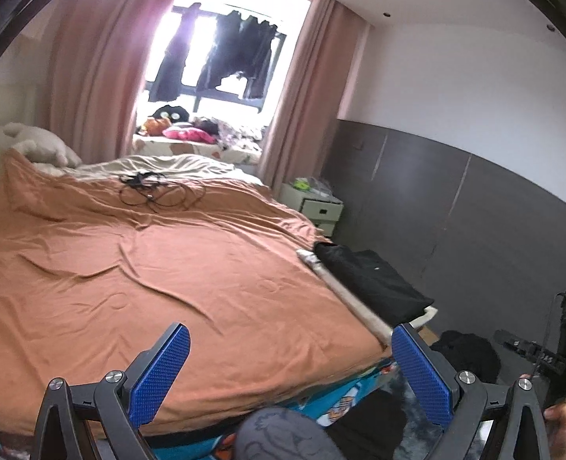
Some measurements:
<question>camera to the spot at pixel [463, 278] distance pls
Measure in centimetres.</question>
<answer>117.5cm from the camera.</answer>
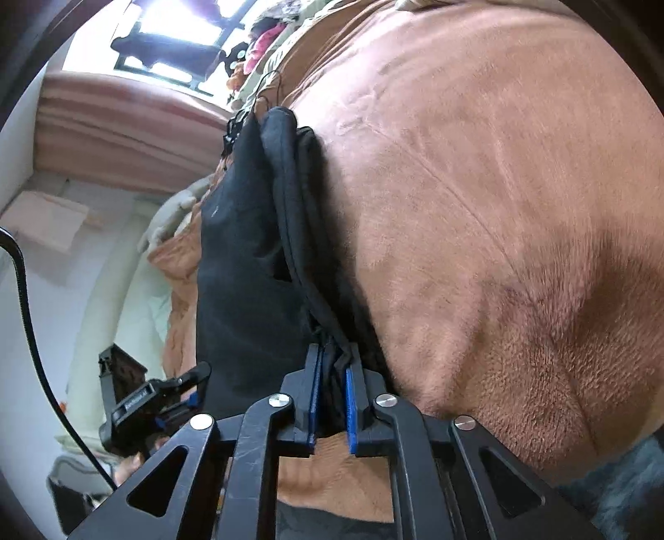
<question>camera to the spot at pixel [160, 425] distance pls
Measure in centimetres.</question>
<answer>23.1cm from the camera.</answer>
